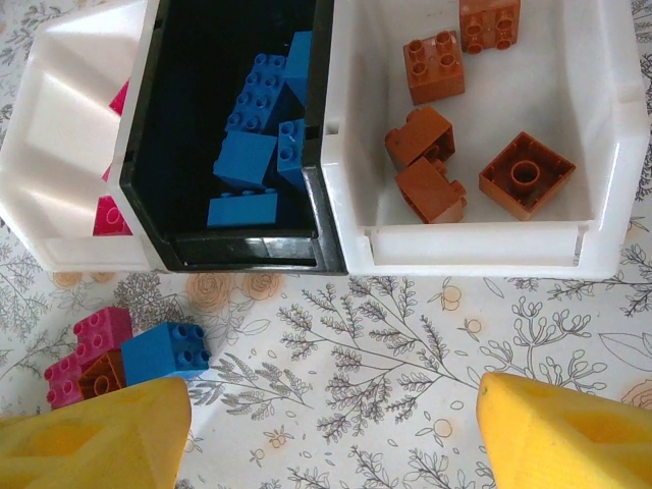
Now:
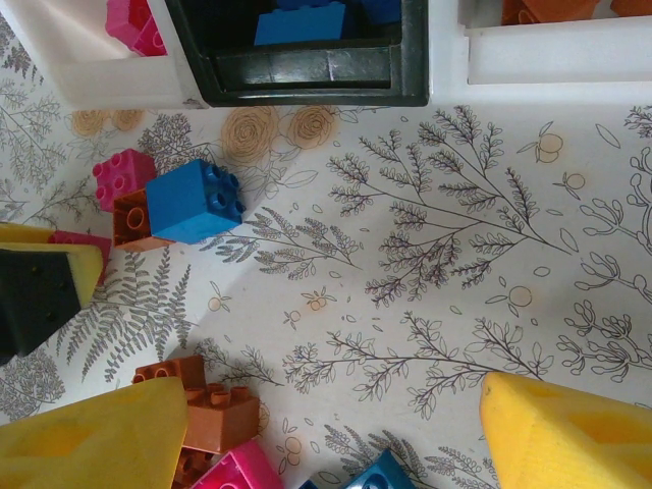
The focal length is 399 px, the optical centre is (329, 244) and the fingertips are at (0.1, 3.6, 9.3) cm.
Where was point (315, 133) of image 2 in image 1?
[265, 286]
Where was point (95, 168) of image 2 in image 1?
[75, 326]
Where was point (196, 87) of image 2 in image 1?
[160, 261]
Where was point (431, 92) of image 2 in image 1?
[348, 269]
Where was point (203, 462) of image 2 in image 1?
out of view
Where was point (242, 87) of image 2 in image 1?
[199, 261]
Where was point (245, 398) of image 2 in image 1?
out of view
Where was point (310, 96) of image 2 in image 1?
[254, 269]
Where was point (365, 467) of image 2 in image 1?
out of view
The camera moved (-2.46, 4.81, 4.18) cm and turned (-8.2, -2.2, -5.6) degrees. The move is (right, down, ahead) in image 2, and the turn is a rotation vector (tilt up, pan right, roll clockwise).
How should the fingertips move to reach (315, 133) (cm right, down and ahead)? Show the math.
Match in image 1: (265, 286)
Lens distortion: small
Without the rotation = (265, 286) rotated by (8.2, 2.2, 5.6) degrees = (280, 223)
Disparity in y = 223 − 133 = 90 px
Pixels from centre = 223 − 244 = -21 px
Depth = (focal length × move down − pixels from centre × move ahead) / disparity = (399 × 4.81 − (-21) × 4.18) / 90 = (1919.19 − (-87.78)) / 90 = 2006.97 / 90 = 22.3 cm
Right of the camera = (x − centre x) × depth / focal length = (315 − 329) × 22.3 / 399 = -0.8 cm
Down from the camera = (y − centre y) × depth / focal length = (133 − 244) × 22.3 / 399 = -6.2 cm
Offset = (right, down, depth) − fingertips = (-0.8, -6.2, 22.3) − (0.1, 3.6, 9.3) = (-0.9, -9.8, 13.0) cm
Between the fingers? no
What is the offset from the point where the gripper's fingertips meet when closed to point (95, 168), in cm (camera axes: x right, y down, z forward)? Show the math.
Match in image 1: (75, 326)
Lens distortion: small
Without the rotation = (75, 326) rotated by (8.2, 2.2, 5.6) degrees = (96, 243)
Disparity in y = 243 − 168 = 75 px
Pixels from centre = 243 − 244 = -1 px
Depth = (focal length × move down − pixels from centre × move ahead) / disparity = (399 × 4.81 − (-1) × 4.18) / 75 = (1919.19 − (-4.18)) / 75 = 1923.37 / 75 = 25.6 cm
Right of the camera ≈ -15.2 cm
Down from the camera ≈ -4.9 cm
Offset = (right, down, depth) − fingertips = (-15.2, -4.9, 25.6) − (0.1, 3.6, 9.3) = (-15.3, -8.5, 16.3) cm
Between the fingers? no
